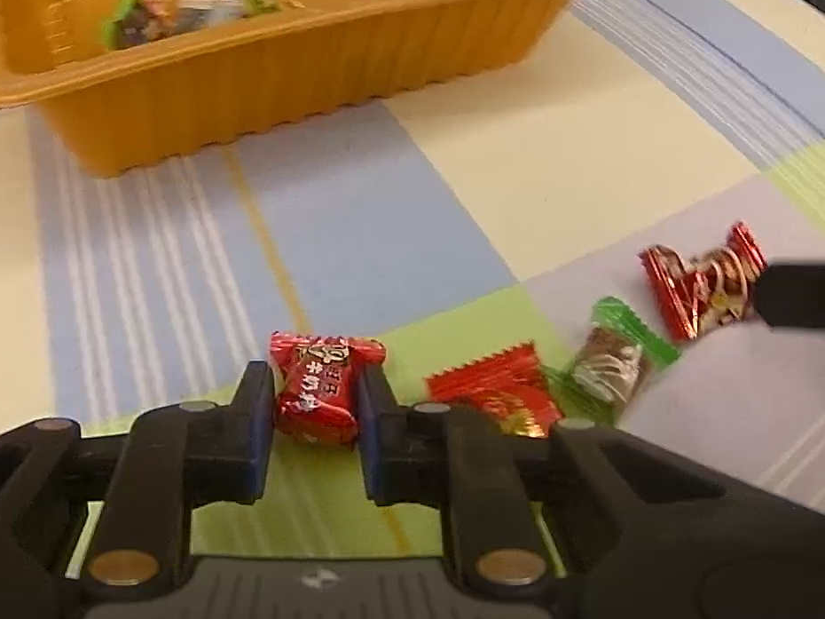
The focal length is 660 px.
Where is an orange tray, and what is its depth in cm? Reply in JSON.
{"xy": [476, 54], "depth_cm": 28.2}
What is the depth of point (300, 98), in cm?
25.2
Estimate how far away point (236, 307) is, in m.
0.20
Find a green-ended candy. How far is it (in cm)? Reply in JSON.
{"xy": [618, 353], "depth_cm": 16.6}
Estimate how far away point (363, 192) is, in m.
0.24
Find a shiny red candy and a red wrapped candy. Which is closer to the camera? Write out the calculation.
Shiny red candy: pixel (700, 276), depth ~ 18.7 cm
Red wrapped candy: pixel (323, 384), depth ~ 14.8 cm
Comparison: 14.8 < 18.7
Answer: red wrapped candy
